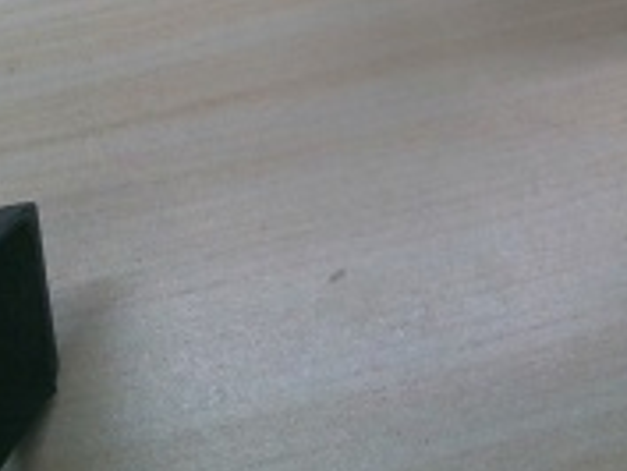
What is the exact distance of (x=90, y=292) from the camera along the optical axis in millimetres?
104

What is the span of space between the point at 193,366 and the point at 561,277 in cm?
4.9

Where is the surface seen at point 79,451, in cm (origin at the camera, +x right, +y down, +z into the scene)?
(-2.8, 2.6, 9.6)

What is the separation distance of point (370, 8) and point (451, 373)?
5.9cm

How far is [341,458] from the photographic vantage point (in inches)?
3.70

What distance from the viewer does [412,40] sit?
0.118m

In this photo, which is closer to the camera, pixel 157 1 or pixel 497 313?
pixel 497 313

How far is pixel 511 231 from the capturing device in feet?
0.344

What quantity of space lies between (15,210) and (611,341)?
0.240 ft

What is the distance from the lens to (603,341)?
9.8 cm

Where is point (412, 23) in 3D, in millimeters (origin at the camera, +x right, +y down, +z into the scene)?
(16, -34, 120)

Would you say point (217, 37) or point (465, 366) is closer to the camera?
point (465, 366)

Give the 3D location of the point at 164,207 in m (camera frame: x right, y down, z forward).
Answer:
(-0.021, -0.004, 0.109)

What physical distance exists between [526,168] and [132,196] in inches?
2.20

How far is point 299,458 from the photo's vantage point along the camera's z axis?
0.094 metres

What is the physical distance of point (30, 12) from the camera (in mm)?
123

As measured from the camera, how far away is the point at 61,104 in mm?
116

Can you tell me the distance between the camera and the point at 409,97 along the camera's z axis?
4.50 inches

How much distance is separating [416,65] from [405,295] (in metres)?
0.037
